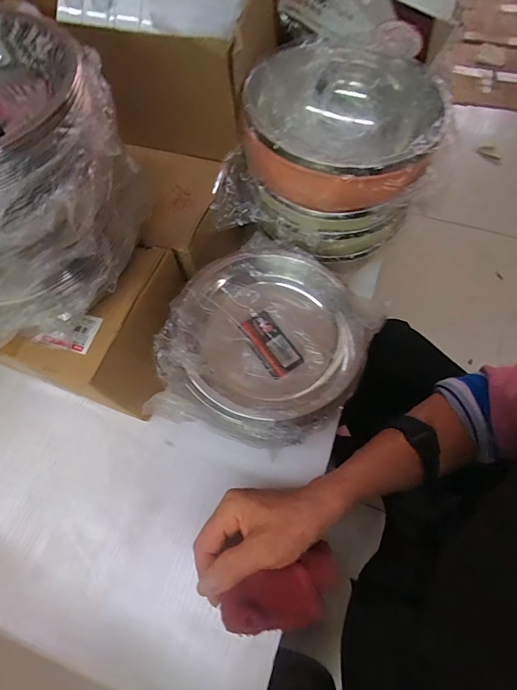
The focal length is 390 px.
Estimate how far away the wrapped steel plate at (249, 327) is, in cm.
31.6
